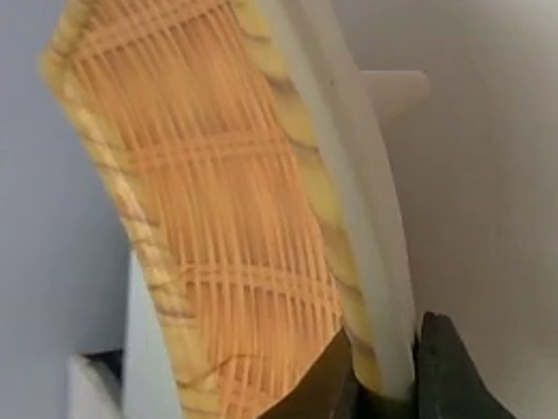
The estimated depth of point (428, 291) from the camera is 8.0 inches.
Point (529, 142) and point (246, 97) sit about 2.7 inches from each other.
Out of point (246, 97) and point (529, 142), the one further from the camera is point (246, 97).
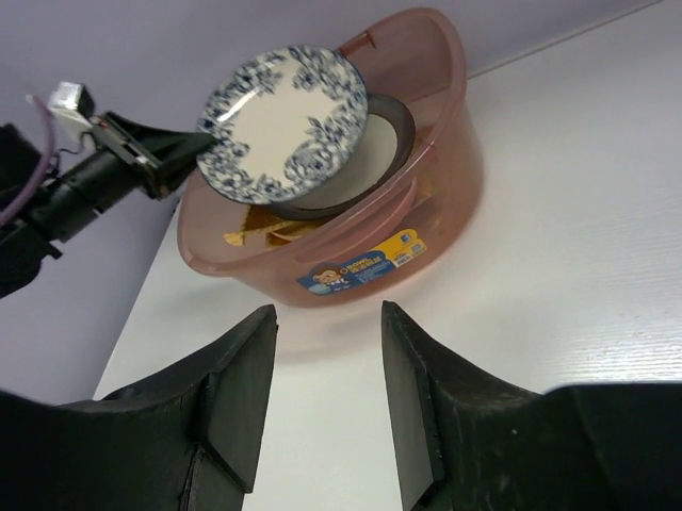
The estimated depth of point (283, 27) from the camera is 25.5 inches.
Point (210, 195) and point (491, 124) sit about 16.3 inches from each other.
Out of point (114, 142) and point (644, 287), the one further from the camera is point (114, 142).
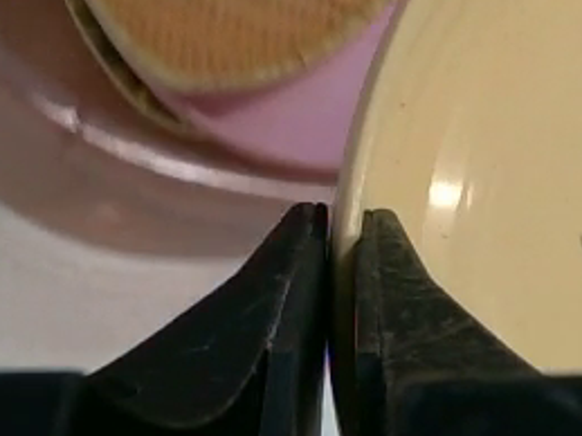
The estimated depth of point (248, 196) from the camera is 10.6 inches.
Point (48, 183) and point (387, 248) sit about 11.3 inches from each other.
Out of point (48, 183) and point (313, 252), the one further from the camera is point (48, 183).
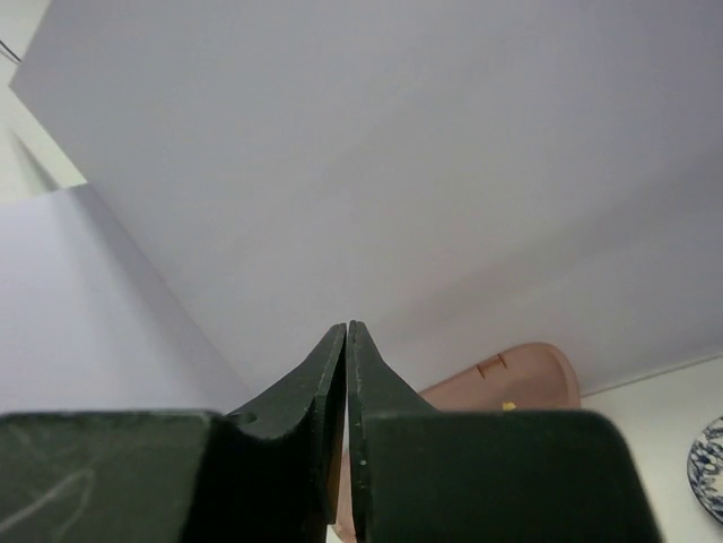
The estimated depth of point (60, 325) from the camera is 34.9 inches.
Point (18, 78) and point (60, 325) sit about 24.5 inches from each other.
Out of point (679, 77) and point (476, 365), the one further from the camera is point (476, 365).
